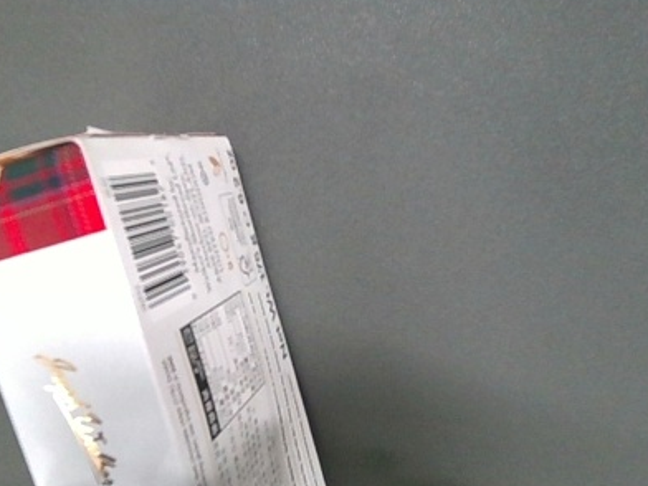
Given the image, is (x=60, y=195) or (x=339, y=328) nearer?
(x=60, y=195)

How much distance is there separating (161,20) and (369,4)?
61mm

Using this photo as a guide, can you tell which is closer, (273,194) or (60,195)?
(60,195)

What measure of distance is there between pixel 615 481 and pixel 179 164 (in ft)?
0.54

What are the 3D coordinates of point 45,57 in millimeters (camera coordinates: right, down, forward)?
(-84, -56, 194)

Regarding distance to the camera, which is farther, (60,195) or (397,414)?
(397,414)

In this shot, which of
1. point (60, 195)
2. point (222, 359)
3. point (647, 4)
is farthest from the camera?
point (647, 4)

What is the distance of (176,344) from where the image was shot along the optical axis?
0.14m

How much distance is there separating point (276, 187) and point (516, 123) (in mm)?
73

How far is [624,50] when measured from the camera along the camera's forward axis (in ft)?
0.62

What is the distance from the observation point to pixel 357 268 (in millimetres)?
197

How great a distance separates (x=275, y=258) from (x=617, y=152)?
0.10 metres

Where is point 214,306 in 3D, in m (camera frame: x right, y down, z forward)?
(-0.028, 0.016, 0.161)

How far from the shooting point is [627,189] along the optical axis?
0.19 meters

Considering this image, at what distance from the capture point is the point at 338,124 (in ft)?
0.63

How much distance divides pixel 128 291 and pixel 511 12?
0.13m

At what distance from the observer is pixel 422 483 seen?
0.20 metres

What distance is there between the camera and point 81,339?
130mm

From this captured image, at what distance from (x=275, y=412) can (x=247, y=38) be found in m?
0.11

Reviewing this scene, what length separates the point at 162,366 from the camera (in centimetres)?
13.4

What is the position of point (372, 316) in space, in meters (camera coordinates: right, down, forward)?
(0.015, 0.023, 0.198)

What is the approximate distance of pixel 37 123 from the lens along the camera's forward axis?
7.74 inches

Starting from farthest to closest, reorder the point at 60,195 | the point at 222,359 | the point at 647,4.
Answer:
1. the point at 647,4
2. the point at 222,359
3. the point at 60,195
